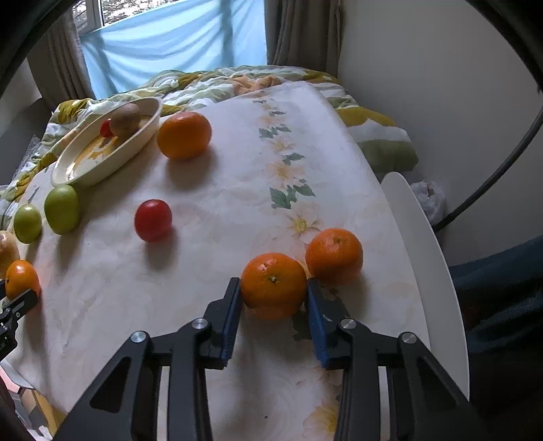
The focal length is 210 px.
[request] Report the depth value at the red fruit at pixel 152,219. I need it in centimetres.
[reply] Approximately 13.2 cm.
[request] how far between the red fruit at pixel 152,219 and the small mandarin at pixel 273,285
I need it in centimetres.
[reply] Approximately 9.8 cm.
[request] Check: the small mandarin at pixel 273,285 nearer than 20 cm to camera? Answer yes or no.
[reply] yes
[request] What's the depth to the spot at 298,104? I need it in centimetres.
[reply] Approximately 25.5 cm.
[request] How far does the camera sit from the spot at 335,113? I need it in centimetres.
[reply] Close to 22.7 cm.
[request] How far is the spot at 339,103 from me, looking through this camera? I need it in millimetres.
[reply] Looks like 628 mm.
